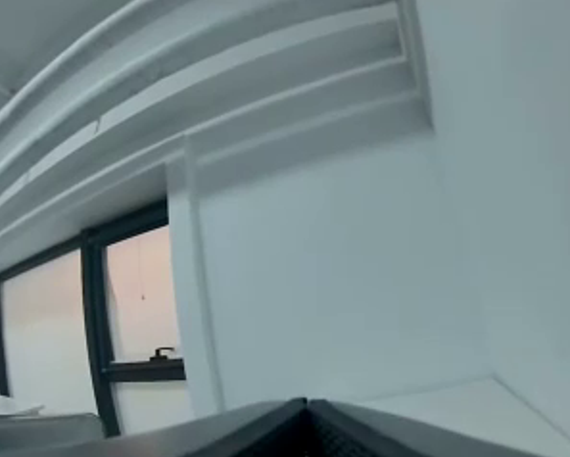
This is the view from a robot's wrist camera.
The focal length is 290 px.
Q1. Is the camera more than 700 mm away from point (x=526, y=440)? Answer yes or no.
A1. No

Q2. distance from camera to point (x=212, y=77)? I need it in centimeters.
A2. Depth: 115.1 cm.

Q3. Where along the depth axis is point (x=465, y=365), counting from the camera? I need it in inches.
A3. Somewhere near 28.8 in.

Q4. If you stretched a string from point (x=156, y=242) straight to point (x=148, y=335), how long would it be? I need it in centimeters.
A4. Somewhere around 50.9 cm.

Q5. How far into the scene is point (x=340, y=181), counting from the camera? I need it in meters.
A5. Around 1.009 m.

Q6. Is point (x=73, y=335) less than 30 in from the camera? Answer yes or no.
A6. No

